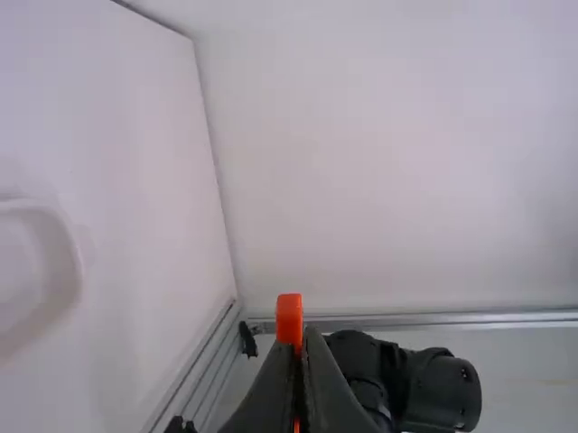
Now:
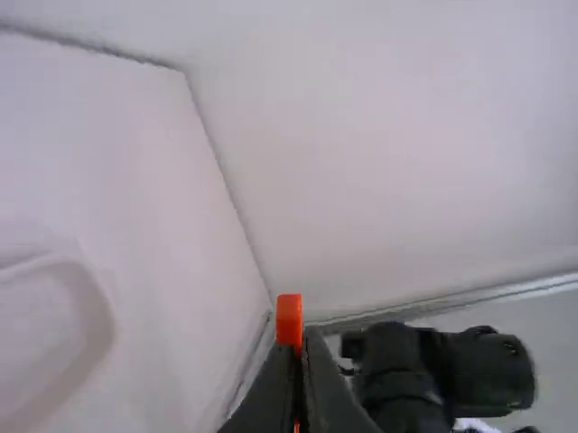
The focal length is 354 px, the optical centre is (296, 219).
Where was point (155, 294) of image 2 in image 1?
[126, 261]
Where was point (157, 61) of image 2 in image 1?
[168, 25]
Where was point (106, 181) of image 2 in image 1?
[96, 135]
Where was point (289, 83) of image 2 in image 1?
[297, 76]
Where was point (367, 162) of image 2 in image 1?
[357, 170]
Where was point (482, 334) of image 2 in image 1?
moved
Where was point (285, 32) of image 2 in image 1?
[304, 24]
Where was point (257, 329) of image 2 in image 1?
[219, 314]
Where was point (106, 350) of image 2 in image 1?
[68, 309]
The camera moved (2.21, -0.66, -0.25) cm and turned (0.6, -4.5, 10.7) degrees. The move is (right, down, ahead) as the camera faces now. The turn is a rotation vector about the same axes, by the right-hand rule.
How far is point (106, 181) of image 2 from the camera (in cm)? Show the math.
Match in image 1: (96, 135)
Lens distortion: small
Without the rotation = (96, 135) rotated by (-0.6, 4.5, -10.7) degrees = (120, 177)
Shift in x = 120 − 106 = 14 px
Pixels from centre = 120 − 296 = -176 px
Depth = (focal length × move right − pixels from centre × move ahead) ÷ shift = (354 × 2.21 − (-176) × (-0.25)) ÷ 14 = (782.34 − 44) ÷ 14 = 738.34 ÷ 14 = 52.7 cm
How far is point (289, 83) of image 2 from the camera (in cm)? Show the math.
Match in image 1: (297, 76)
Lens distortion: small
Without the rotation = (297, 76) rotated by (-0.6, 4.5, -10.7) degrees = (298, 80)
Shift in x = 298 − 289 = 9 px, too small to triangulate
Depth ≈ 85.6 cm
